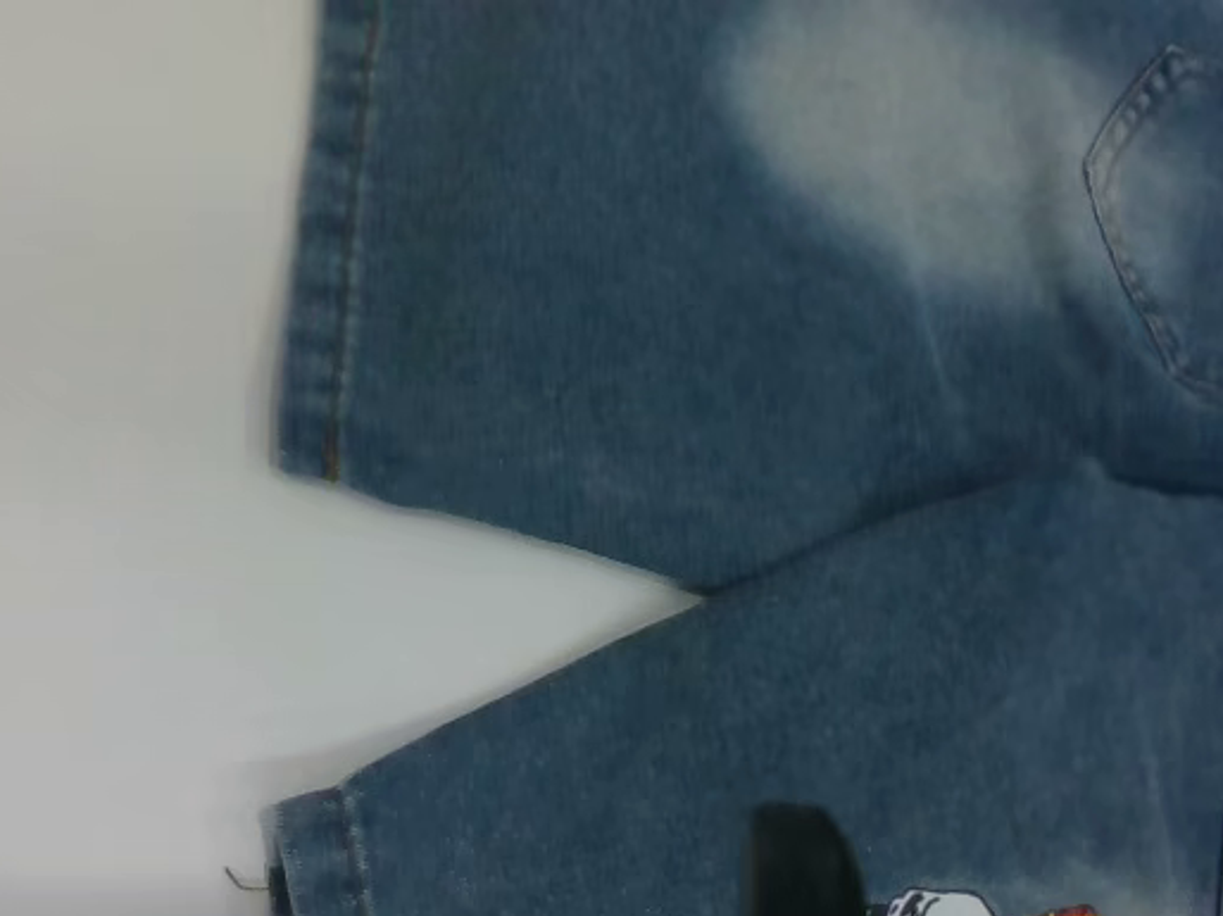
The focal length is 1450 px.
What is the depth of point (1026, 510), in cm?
39.7
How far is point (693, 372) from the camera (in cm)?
38.9
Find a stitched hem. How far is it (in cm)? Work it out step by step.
Position in the image: (320, 327)
Endpoints: (299, 236), (358, 241)
Size in the image = √((358 - 299)² + (241 - 236)²) = 59 px
Physical size ≈ 1.5 cm
Distance from the camera = focal length · physical size / size in the image = 1450 · 1.5 / 59 = 36.9 cm
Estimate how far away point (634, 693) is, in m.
0.37
